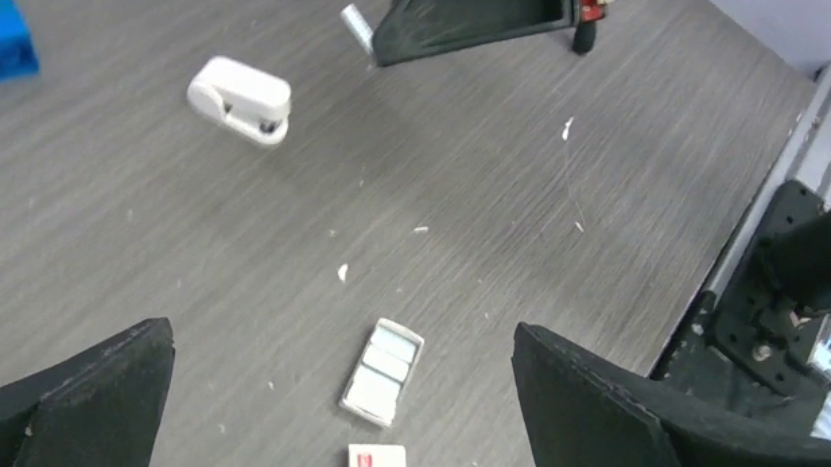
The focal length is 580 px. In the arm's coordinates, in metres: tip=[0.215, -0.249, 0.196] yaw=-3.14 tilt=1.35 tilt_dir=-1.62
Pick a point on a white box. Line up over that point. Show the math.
White box: at (377, 460)
Spot straight below the gripper: (264, 452)
Error right in the picture ≈ 0.059 m
Error up in the picture ≈ -0.004 m
Picture right, in the arm's axes = (cos(yaw), sin(yaw)) = (cos(-3.14), sin(-3.14)) = (-1.000, -0.002)
Picture up, in the arm's axes = (-sin(yaw), cos(yaw)) = (0.002, -1.000)
Move = error right · picture right + error up · picture up = 0.059 · (-1.000, -0.002) + (-0.004) · (0.002, -1.000) = (-0.059, 0.004) m
Goal = tip + move = (0.215, -0.249) + (-0.059, 0.004) = (0.156, -0.245) m
Distance to move = √((-0.059)² + 0.004²) = 0.059 m
Lined up to begin with (within 0.02 m)? 0.059 ≥ 0.02, so no
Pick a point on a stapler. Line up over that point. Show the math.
Stapler: at (239, 94)
Spot straight below the gripper: (264, 452)
Error right in the picture ≈ -0.034 m
Error up in the picture ≈ 0.204 m
Picture right, in the arm's axes = (cos(yaw), sin(yaw)) = (cos(-3.14), sin(-3.14)) = (-1.000, -0.002)
Picture up, in the arm's axes = (-sin(yaw), cos(yaw)) = (0.002, -1.000)
Move = error right · picture right + error up · picture up = -0.034 · (-1.000, -0.002) + 0.204 · (0.002, -1.000) = (0.034, -0.204) m
Goal = tip + move = (0.215, -0.249) + (0.034, -0.204) = (0.249, -0.453) m
Distance to move = √(0.034² + (-0.204)²) = 0.207 m
Lined up to begin with (within 0.02 m)? 0.207 ≥ 0.02, so no
